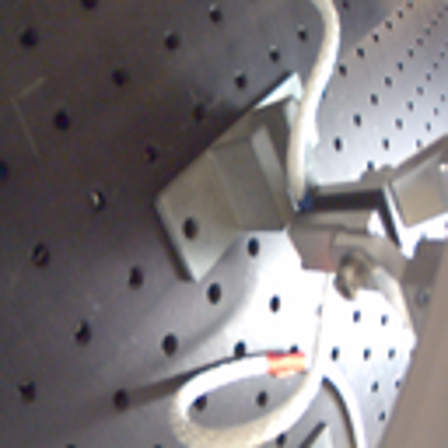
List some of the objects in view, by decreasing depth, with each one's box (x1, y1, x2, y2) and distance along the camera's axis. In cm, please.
- white cable: [326, 360, 368, 448], 19.1 cm
- metal bracket: [158, 74, 301, 280], 13.9 cm

